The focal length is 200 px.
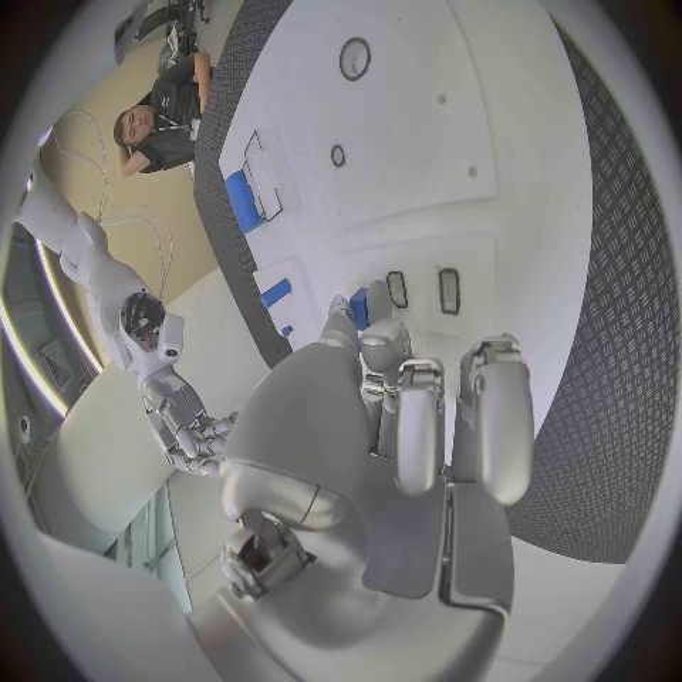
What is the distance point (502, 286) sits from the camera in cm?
8.0

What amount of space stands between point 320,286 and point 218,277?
4.666ft

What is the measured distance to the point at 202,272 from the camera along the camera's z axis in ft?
3.739

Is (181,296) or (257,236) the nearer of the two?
(257,236)

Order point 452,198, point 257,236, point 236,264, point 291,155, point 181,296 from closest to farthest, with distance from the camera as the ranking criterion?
point 452,198 → point 291,155 → point 257,236 → point 236,264 → point 181,296

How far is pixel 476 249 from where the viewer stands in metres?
0.079

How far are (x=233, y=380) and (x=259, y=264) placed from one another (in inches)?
60.14

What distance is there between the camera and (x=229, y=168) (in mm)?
203

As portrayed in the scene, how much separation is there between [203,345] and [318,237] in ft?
4.999

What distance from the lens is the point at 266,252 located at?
0.249 metres

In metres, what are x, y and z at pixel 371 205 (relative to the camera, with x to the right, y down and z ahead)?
(0.017, -0.069, 0.106)

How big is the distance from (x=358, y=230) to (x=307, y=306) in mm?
114

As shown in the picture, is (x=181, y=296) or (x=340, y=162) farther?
(x=181, y=296)

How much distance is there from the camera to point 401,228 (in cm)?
10.4

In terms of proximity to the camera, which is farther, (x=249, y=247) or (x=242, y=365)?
(x=242, y=365)

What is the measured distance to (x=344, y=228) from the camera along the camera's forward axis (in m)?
0.133

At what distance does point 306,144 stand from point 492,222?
0.437 ft

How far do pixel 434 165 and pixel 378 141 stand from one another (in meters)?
0.033

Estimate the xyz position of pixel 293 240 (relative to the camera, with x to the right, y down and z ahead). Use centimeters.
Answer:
(-5.5, -9.0, 19.1)

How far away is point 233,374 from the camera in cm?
150.4

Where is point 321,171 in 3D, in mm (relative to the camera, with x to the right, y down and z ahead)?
(-16, -101, 117)

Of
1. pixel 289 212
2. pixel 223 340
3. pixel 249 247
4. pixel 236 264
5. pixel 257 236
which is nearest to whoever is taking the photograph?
pixel 289 212

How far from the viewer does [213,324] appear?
1.272m
